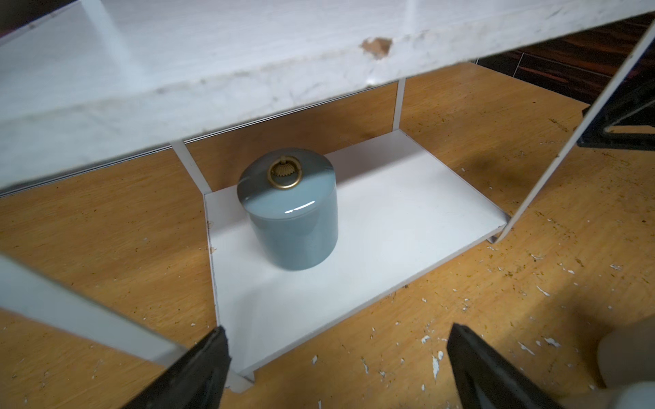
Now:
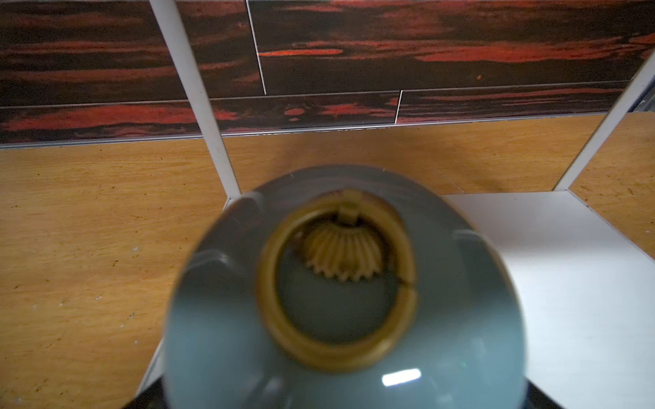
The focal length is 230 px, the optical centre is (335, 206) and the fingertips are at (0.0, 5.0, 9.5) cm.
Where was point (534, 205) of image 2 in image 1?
[384, 142]
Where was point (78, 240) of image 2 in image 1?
[95, 248]
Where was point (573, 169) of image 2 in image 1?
[395, 117]
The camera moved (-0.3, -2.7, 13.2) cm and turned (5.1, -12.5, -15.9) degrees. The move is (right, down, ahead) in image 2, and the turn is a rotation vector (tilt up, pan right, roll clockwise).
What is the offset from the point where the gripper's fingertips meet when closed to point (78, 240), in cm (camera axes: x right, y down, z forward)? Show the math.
Same point in image 1: (95, 248)
Lens distortion: small
Corrected for the turn = (95, 248) rotated by (-5.1, 12.5, 15.9) degrees = (176, 210)
Parallax in x = 176 - 78 = 98 px
Pixels from centre = 176 - 335 = -159 px
Depth = (focal length * move right - pixels from centre * move ahead) / parallax = (230 * (-0.3) - (-159) * 13.2) / 98 = (-69 - (-2098.8)) / 98 = 2029.8 / 98 = 20.7 cm
Right of the camera: about -23.3 cm
Down from the camera: about 2.8 cm
From the fingertips = (right, down, depth) - fingertips = (-23.3, 2.8, 20.7) - (0.0, 5.0, 9.5) = (-23.3, -2.2, 11.2) cm
Would the fingertips close on that exact spot? no
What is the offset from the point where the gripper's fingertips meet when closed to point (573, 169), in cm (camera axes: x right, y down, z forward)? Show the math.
Same point in image 1: (395, 117)
Lens distortion: small
Corrected for the turn = (395, 117) rotated by (-5.1, 12.5, 15.9) degrees = (471, 160)
Parallax in x = 471 - 573 = -102 px
Pixels from centre = 471 - 335 = 136 px
Depth = (focal length * move right - pixels from centre * move ahead) / parallax = (230 * (-0.3) - 136 * 13.2) / (-102) = (-69 - 1795.2) / (-102) = -1864.2 / (-102) = 18.3 cm
Right of the camera = (x - centre x) * depth / focal length = (573 - 335) * 18.3 / 230 = 18.9 cm
Down from the camera = (y - centre y) * depth / focal length = (169 - 206) * 18.3 / 230 = -2.9 cm
From the fingertips = (right, down, depth) - fingertips = (18.9, -2.9, 18.3) - (0.0, 5.0, 9.5) = (18.9, -7.9, 8.8) cm
Would the fingertips close on that exact spot? no
